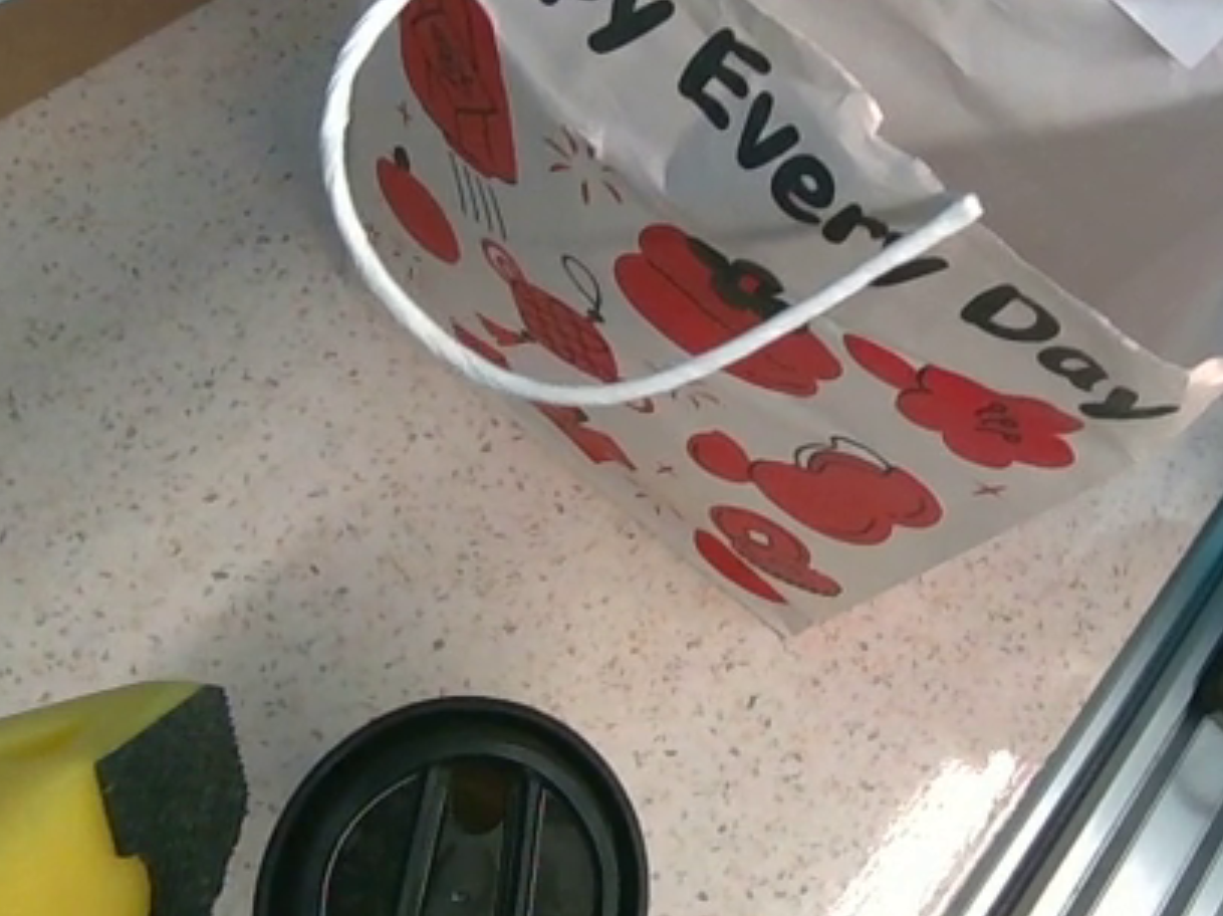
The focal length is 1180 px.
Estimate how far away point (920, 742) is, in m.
0.425
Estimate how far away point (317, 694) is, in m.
0.376
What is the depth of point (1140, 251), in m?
0.317
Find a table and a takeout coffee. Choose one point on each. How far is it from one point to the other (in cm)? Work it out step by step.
Table: pixel (31, 405), depth ≈ 38.7 cm
Takeout coffee: pixel (447, 872), depth ≈ 26.2 cm
Difference across the image ≈ 19.3 cm
Depth difference = 38.7 - 26.2 = 12.5 cm
Straight-line distance = √(difference across the image² + depth difference²) = √(19.3² + 12.5²) = 23.0 cm
